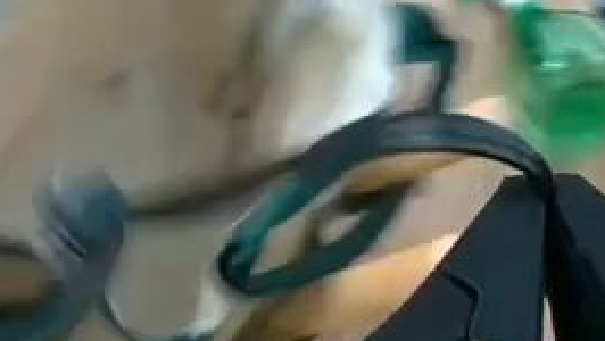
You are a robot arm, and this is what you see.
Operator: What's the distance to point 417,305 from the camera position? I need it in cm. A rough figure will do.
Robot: ~7cm
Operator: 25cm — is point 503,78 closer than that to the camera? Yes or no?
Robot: No
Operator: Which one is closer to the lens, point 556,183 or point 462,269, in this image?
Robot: Point 462,269
